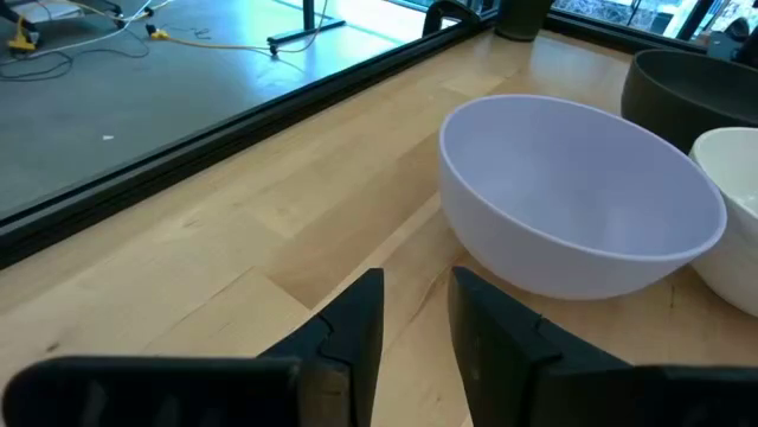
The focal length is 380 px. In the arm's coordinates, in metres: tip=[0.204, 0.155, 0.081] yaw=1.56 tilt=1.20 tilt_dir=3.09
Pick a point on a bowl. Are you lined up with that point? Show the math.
Bowl: at (583, 208)
Going straight down, the gripper lands at: (382, 422)
Offset right in the image ≈ 0.141 m
Offset up in the image ≈ 0.141 m
Image right, in the arm's axes = (cos(yaw), sin(yaw)) = (cos(1.56), sin(1.56)) = (0.011, 1.000)
Image up, in the arm's axes = (-sin(yaw), cos(yaw)) = (-1.000, 0.011)
Move = offset right × image right + offset up × image up = 0.141 × (0.011, 1.000) + 0.141 × (-1.000, 0.011) = (-0.139, 0.143) m
New position = tip + move = (0.204, 0.155) + (-0.139, 0.143) = (0.065, 0.298) m
Length of the move = √((-0.139)² + 0.143²) = 0.199 m
Lined up (within 0.02 m)? 0.199 ≥ 0.02, so no
